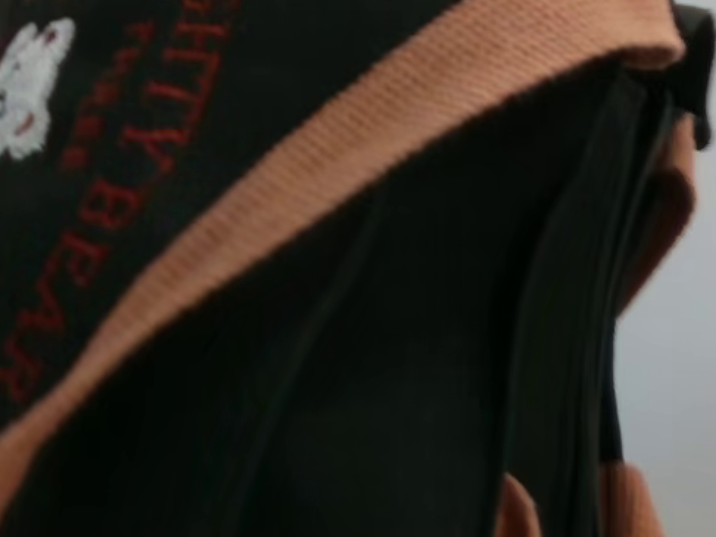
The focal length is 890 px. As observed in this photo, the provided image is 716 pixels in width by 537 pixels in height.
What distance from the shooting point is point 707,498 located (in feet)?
1.653

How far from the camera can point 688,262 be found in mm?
558

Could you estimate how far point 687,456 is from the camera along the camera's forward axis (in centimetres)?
51.7

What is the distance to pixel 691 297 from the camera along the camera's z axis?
549 mm

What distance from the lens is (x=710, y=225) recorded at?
559mm

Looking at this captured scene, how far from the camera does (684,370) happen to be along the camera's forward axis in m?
0.536
